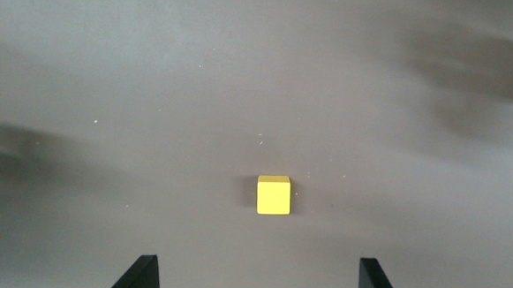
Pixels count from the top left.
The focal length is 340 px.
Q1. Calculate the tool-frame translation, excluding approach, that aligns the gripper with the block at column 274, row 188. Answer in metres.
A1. It's 0.002 metres left and 0.051 metres down in the gripper's frame.

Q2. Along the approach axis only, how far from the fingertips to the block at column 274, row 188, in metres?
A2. Still 0.347 metres.

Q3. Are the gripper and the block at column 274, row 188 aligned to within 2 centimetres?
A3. no

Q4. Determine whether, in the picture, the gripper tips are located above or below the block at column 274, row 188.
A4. The gripper tips appear below the block at column 274, row 188 in the picture.

